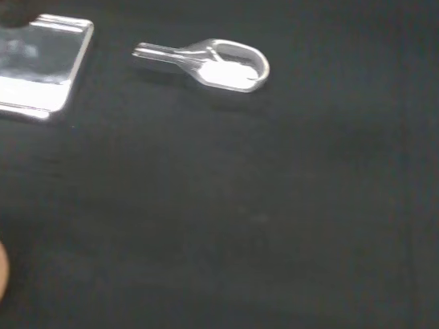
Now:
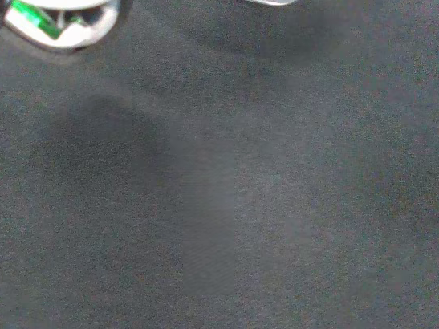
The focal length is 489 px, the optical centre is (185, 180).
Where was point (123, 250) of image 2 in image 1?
[186, 181]
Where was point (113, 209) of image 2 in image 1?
[183, 167]
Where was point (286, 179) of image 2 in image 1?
[247, 157]
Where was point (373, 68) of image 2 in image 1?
[288, 114]
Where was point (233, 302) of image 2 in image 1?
[225, 197]
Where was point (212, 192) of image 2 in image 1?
[219, 162]
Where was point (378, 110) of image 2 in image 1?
[287, 131]
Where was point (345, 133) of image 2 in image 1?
[273, 140]
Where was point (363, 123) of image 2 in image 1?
[280, 136]
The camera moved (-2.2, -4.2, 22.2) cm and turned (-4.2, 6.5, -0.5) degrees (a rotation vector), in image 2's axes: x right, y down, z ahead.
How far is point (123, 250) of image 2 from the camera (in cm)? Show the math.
Match in image 1: (186, 181)
Lens distortion: small
With the camera's turn undone = (186, 181) rotated by (4.2, -6.5, 0.5) degrees = (130, 145)
Parallax in y = 145 − 250 = -105 px
Pixels from centre = 145 − 180 = -35 px
Depth = (focal length × move down − pixels from centre × move ahead) / parallax = (489 × (-4.2) − (-35) × 22.2) / (-105) = (-2053.8 − (-777)) / (-105) = -1276.8 / (-105) = 12.2 cm
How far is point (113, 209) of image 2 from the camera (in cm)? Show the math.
Match in image 1: (183, 167)
Lens distortion: small
With the camera's turn undone = (183, 167) rotated by (4.2, -6.5, 0.5) degrees = (127, 130)
Parallax in y = 130 − 209 = -79 px
Pixels from centre = 130 − 180 = -50 px
Depth = (focal length × move down − pixels from centre × move ahead) / parallax = (489 × (-4.2) − (-50) × 22.2) / (-79) = (-2053.8 − (-1110)) / (-79) = -943.8 / (-79) = 11.9 cm
